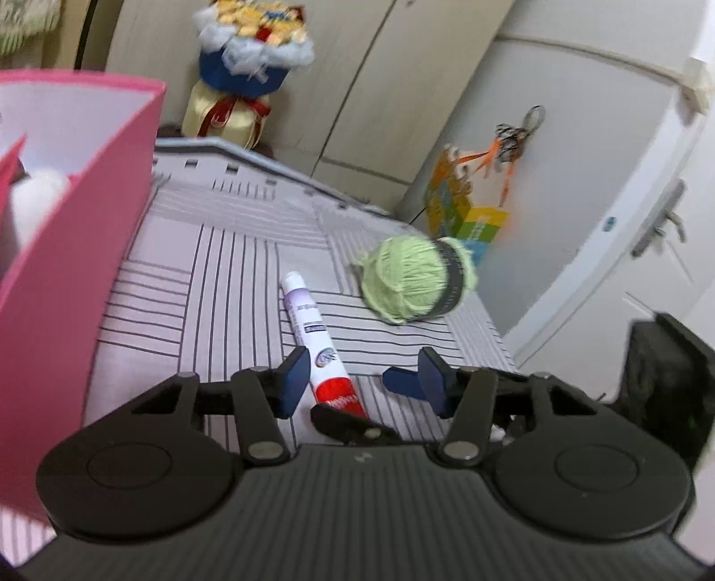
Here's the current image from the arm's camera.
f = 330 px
Camera-to-spot at pixel 487,235 range? No need to be exact. -> 29 in
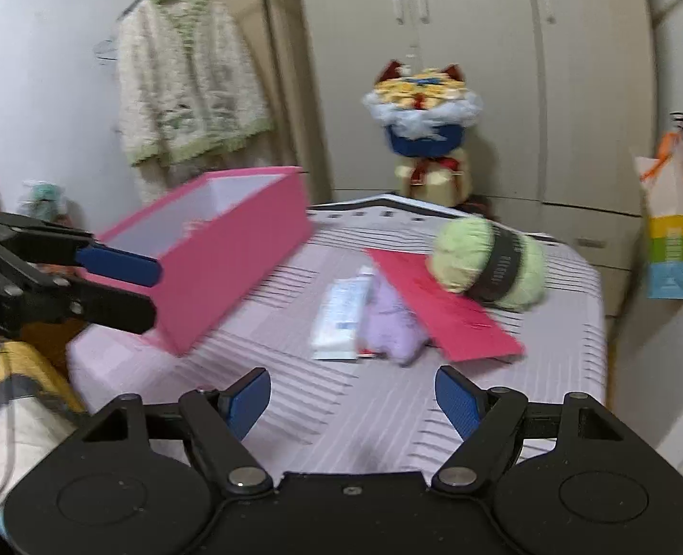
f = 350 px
Camera-to-spot at pixel 319,434 range? No need to be exact. -> 10 in
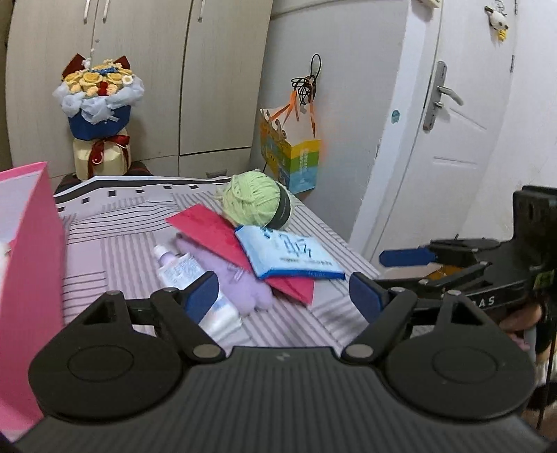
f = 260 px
Camera-to-spot at pixel 298,254 range? No need to be exact. -> 12 in
